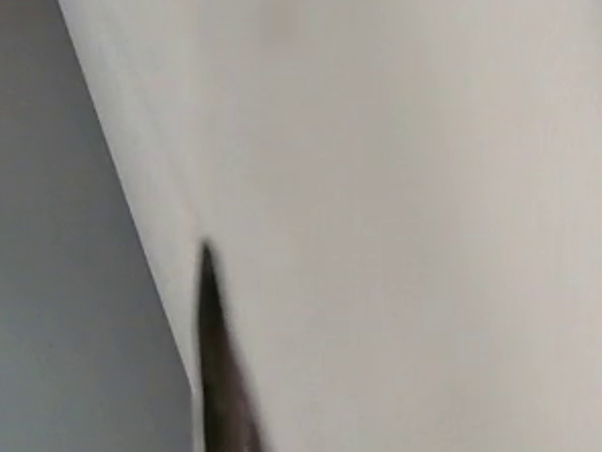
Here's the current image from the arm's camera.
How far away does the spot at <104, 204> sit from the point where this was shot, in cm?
21.9cm
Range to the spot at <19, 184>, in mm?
225mm
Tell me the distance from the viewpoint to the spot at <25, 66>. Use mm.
232mm
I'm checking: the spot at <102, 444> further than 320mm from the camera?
No
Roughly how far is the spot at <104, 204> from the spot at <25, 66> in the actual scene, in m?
0.051m
